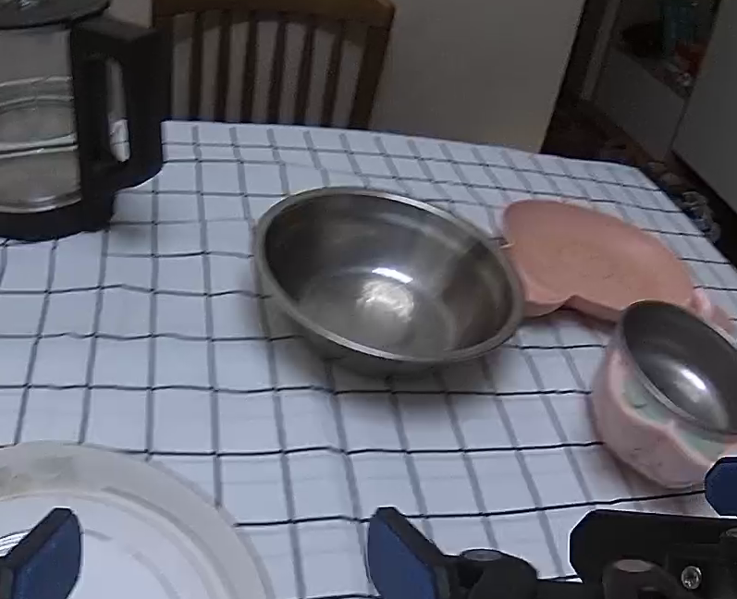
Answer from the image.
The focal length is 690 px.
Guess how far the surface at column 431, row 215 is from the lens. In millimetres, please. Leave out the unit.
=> 531
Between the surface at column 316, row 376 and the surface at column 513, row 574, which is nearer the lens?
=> surface at column 513, row 574
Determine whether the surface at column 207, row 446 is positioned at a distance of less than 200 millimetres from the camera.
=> no
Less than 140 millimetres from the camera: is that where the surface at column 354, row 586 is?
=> no
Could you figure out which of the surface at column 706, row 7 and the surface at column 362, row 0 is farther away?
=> surface at column 706, row 7
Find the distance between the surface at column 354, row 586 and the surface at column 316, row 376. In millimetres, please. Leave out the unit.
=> 147
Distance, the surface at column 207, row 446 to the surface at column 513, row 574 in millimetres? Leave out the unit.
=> 302
